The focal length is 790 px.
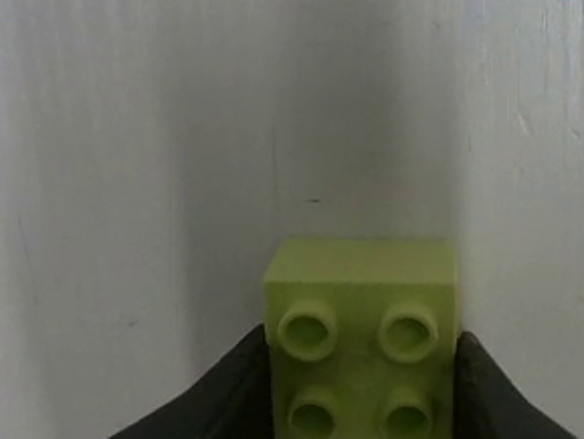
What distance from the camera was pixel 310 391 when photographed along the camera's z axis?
0.132m

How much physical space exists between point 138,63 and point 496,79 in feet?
0.200

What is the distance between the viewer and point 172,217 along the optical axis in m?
0.150

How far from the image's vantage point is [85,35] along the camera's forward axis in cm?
14.1

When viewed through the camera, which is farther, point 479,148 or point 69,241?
point 69,241

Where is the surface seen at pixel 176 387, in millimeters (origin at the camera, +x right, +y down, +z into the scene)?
(-23, 34, 162)

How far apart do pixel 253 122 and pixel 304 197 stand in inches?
0.62

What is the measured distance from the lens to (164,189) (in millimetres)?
148

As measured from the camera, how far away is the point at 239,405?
4.33 inches

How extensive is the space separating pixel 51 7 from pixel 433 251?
7.7cm

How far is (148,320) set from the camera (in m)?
0.158

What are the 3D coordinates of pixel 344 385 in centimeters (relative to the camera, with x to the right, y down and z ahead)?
(0.9, 2.8, 13.2)

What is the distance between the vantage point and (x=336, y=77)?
0.135 meters

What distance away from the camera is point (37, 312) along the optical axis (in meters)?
0.162

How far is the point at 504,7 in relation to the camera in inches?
4.98

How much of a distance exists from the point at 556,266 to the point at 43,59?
0.097m

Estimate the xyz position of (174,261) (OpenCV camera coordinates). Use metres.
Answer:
(-0.022, 0.008, 0.152)

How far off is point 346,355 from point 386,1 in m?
0.058

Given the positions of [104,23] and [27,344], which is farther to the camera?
[27,344]

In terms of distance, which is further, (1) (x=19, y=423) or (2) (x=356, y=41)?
(1) (x=19, y=423)

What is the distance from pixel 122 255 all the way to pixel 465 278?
6.4cm
